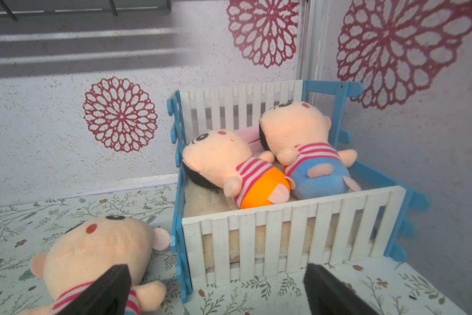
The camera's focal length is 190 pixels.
gap between jaw tips and the plush doll seen at [111, 240], in inches? Leave out the unit. Answer: 6.6
